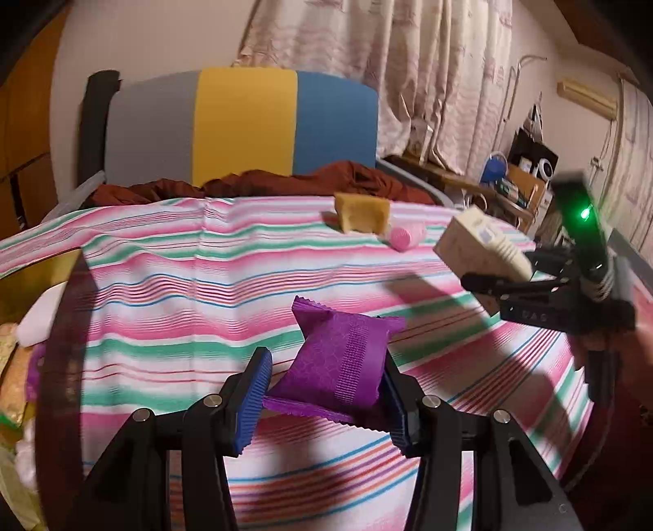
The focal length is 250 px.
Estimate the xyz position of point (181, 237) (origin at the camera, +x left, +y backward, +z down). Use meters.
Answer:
(0.174, -0.276, -0.060)

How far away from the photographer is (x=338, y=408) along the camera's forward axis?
0.088 meters

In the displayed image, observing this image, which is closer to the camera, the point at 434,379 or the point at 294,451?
the point at 294,451

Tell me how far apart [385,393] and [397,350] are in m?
0.115

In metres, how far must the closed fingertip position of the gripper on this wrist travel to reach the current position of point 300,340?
0.060

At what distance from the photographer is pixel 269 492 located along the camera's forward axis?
0.100m

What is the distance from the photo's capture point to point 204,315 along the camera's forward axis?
7.48 inches

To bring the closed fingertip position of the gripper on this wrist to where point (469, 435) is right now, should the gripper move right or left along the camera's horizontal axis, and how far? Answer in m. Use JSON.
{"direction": "right", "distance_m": 0.047}

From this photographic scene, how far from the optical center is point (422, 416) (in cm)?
6.8

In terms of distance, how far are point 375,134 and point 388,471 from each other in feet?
3.724

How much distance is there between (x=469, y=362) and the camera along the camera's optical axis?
19.1 cm

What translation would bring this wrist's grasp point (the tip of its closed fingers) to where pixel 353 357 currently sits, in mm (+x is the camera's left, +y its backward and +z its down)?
(-13, 35, -6)

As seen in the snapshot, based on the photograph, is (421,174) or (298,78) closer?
(298,78)

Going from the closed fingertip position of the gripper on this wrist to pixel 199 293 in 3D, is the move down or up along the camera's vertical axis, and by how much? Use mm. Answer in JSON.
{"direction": "up", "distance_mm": 27}

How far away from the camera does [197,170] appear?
2.464 feet

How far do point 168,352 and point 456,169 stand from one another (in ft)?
5.053

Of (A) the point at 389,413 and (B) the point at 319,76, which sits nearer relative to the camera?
(A) the point at 389,413

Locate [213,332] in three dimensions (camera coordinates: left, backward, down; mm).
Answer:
(84, -182, 37)

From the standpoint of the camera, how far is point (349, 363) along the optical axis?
0.310ft

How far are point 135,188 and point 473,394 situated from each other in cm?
66.4

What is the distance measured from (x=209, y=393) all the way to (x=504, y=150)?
255.3 cm

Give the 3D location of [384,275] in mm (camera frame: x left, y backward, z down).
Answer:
(-72, -280, -10)

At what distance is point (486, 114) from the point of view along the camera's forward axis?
3.539 ft

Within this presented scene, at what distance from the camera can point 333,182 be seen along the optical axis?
57.4 cm

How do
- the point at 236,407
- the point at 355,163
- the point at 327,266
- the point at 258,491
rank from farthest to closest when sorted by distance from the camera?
the point at 355,163
the point at 327,266
the point at 258,491
the point at 236,407

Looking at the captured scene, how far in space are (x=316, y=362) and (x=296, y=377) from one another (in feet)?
0.034

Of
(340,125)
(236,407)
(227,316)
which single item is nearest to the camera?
(236,407)
